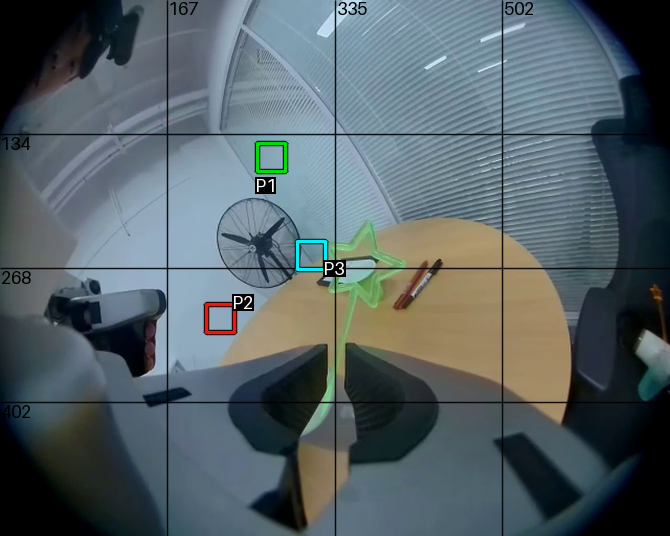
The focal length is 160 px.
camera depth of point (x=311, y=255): 1635mm
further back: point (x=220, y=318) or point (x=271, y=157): point (x=220, y=318)
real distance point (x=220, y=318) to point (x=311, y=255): 1139mm
